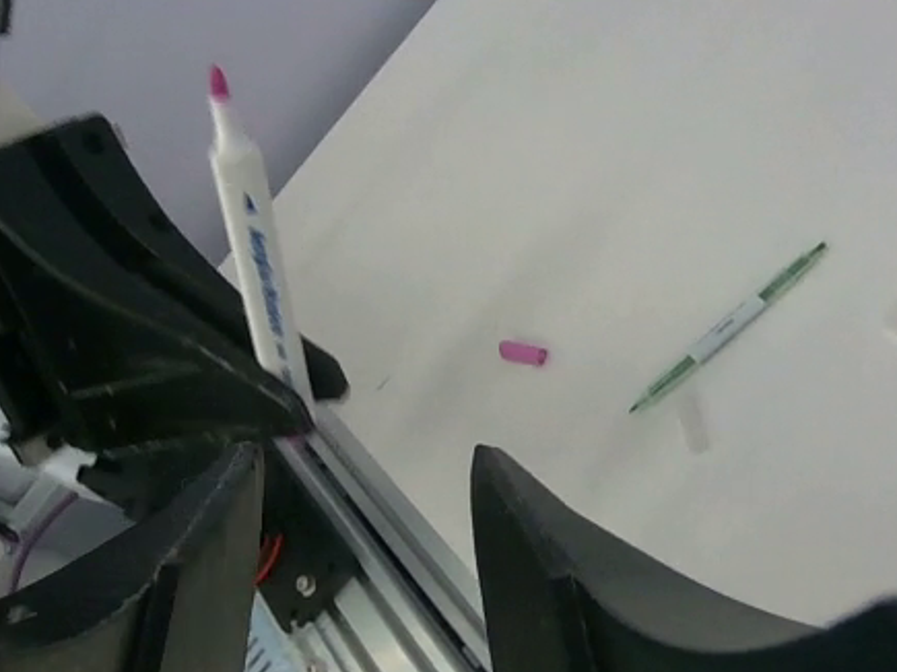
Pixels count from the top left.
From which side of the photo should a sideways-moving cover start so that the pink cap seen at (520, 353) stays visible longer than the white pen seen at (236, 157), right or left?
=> left
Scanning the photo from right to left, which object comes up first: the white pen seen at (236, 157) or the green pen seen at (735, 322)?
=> the green pen
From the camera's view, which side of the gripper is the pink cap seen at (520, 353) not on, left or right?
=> left
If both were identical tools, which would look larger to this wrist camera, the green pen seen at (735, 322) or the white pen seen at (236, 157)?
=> the white pen
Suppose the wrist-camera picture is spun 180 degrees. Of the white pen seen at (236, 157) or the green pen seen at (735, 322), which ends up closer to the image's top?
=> the green pen
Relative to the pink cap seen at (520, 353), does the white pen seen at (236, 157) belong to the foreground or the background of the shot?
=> the foreground
